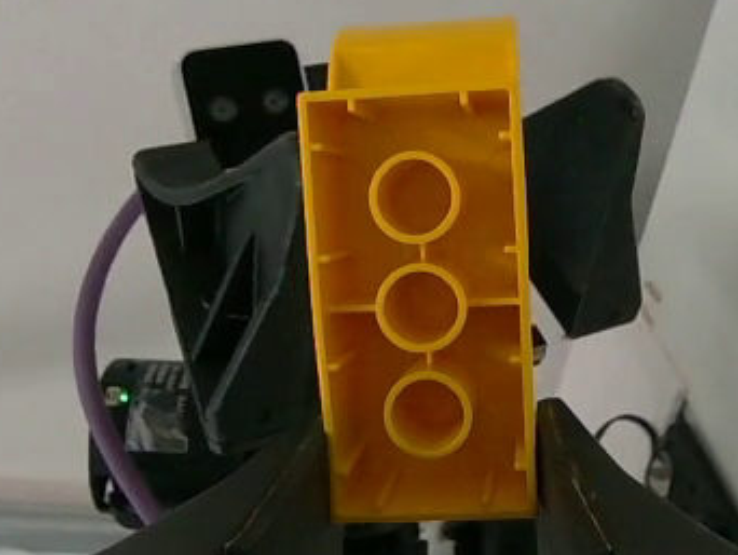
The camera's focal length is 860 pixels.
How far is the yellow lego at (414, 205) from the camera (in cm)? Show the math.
True size ≈ 7.6 cm
Opposite edges: (404, 25), (434, 519)
Apparent size = √((434 − 404)² + (519 − 25)²) = 495 px
Depth = focal length × true size / apparent size = 860 × 7.6 / 495 = 13.2 cm
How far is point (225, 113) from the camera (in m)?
0.295
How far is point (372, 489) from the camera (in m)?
0.130
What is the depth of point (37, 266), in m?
0.606
